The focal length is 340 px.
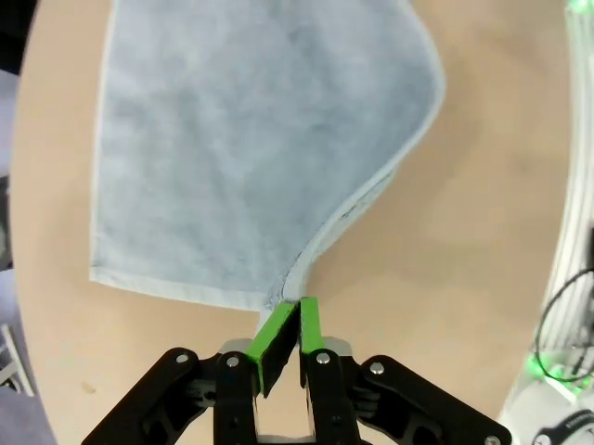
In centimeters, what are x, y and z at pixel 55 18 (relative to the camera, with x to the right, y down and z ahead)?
(-26.0, -22.8, 24.4)

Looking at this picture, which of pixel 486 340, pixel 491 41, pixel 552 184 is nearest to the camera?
pixel 491 41

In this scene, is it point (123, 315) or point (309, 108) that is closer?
point (309, 108)

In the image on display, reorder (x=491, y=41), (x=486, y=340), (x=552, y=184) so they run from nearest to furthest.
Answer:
(x=491, y=41)
(x=552, y=184)
(x=486, y=340)

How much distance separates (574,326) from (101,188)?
72.1 centimetres

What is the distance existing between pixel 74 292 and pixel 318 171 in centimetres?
27.4

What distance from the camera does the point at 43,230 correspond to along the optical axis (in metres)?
0.284

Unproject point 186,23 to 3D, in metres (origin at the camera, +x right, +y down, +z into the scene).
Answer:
(-0.096, -0.179, 0.247)

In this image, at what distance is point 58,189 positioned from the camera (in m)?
0.276

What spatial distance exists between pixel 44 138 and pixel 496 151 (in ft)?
1.431

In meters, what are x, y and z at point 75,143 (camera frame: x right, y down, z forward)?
(-0.210, -0.081, 0.268)

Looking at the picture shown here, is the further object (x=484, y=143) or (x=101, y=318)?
(x=101, y=318)

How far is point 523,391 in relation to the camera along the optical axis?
1.446 ft

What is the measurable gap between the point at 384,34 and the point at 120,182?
259 millimetres

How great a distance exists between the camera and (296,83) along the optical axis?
0.838 ft

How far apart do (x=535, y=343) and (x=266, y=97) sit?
0.543 metres

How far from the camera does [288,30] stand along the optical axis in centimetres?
24.7

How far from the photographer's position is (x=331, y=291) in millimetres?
285

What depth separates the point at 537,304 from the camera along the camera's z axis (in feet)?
0.931

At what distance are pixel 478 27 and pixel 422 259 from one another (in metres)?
0.223

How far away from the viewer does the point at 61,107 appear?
262 mm

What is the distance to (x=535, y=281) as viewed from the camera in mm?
279

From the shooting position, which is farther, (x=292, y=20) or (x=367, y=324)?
(x=367, y=324)
